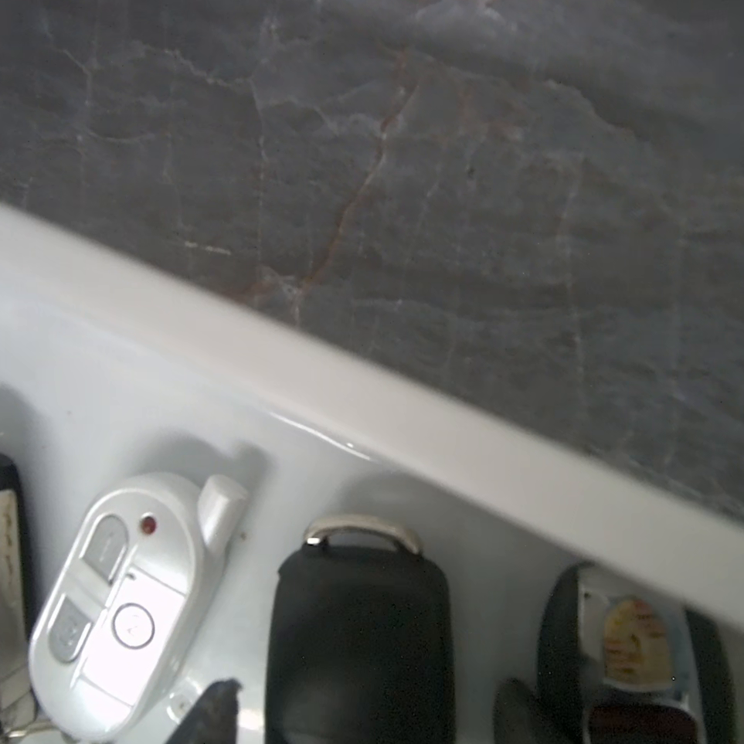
The physical length of the white fob comes to roughly 57 mm.
The width across the white fob works out to 31 mm.
